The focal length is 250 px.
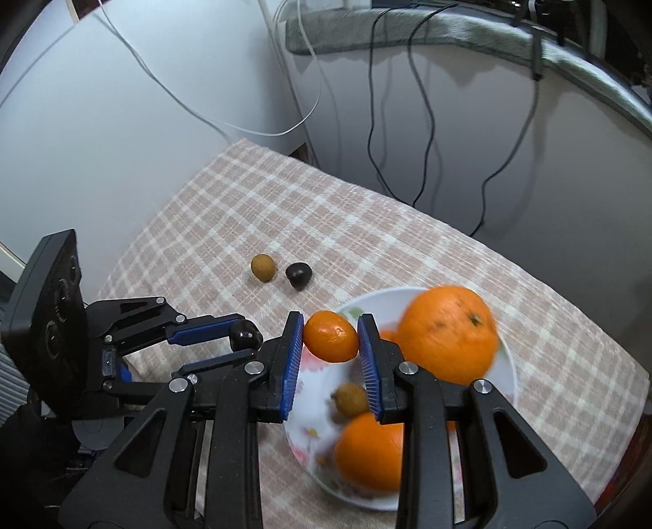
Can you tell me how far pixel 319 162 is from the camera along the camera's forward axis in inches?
24.83

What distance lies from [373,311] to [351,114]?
15.58 inches

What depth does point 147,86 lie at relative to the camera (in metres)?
0.245

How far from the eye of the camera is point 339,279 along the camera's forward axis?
0.244 meters

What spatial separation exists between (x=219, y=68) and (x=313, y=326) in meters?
0.459

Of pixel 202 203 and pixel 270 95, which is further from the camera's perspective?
pixel 270 95

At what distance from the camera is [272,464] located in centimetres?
16.0

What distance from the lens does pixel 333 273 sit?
9.78 inches

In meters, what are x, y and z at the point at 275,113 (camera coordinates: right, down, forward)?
(-0.114, -0.312, 0.473)

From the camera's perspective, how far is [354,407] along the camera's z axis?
15.5cm

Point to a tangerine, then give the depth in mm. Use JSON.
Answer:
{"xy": [331, 336], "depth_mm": 118}

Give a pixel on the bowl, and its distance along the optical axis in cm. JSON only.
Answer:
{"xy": [321, 411], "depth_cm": 17.0}

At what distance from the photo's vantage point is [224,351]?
225 mm

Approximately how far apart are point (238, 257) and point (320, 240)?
0.099 m

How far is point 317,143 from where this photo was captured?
0.572 metres

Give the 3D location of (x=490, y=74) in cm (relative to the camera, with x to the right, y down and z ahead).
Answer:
(20.3, -22.7, 19.9)

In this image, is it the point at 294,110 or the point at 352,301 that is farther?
the point at 294,110

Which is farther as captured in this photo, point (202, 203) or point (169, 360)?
point (202, 203)

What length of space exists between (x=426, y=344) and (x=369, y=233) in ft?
0.515
